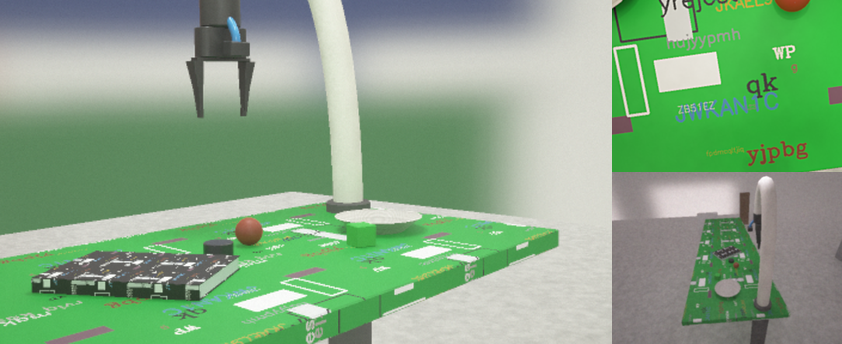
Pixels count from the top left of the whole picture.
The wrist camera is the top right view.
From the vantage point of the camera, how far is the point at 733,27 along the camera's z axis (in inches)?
11.39

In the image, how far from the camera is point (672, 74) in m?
0.302

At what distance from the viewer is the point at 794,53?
0.282 metres

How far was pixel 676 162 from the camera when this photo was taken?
1.018 ft

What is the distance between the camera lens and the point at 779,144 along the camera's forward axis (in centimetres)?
29.2

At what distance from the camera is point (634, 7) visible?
30.3 cm

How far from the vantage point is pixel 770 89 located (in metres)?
0.289
